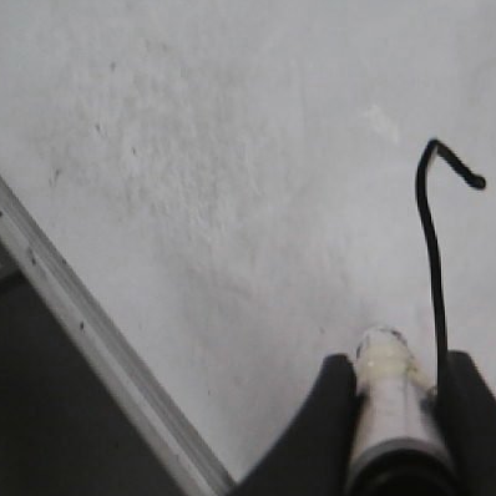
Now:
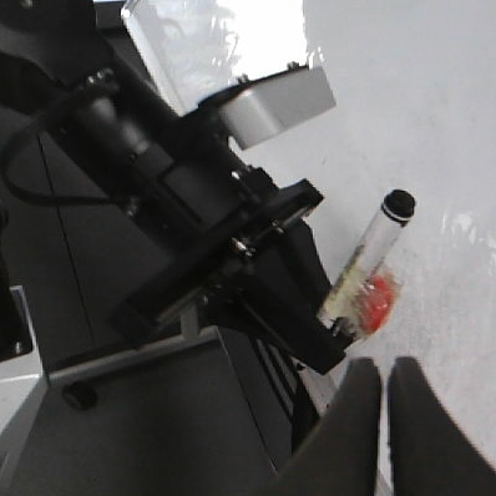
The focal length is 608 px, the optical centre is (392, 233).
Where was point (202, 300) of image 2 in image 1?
moved
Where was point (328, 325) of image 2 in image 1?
out of view
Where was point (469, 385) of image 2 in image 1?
[287, 242]
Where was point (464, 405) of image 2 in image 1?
[285, 275]
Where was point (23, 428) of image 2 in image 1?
out of view
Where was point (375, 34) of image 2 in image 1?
out of view
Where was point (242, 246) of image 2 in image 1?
out of view
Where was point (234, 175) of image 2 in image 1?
out of view
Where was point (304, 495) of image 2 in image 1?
on the gripper
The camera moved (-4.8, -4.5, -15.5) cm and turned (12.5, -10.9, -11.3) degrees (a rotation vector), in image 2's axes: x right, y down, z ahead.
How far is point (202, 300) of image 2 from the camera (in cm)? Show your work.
Match in image 1: it moved, so can't triangulate
Depth by eye ≈ 30.1 cm
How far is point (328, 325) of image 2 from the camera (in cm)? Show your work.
Match in image 1: out of view, so can't triangulate
Depth by eye ≈ 32.0 cm
